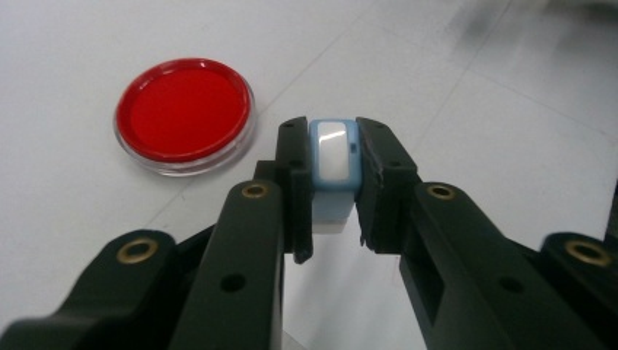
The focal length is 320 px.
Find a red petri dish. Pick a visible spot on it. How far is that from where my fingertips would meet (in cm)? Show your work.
Where the fingertips would meet: at (323, 161), depth ≈ 10.8 cm
Red petri dish: at (185, 121), depth ≈ 18.0 cm
Ahead = object depth - fingertip depth = 18.0 - 10.8 = 7.2 cm
Right of the fingertips ≈ -7.5 cm
Down from the fingertips ≈ -2.6 cm
Distance = √(ahead² + right² + down²) = √(7.2² + (-7.5)² + (-2.6)²) = 10.7 cm
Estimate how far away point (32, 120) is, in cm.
19.1
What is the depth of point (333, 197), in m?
0.103
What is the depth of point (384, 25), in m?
0.247
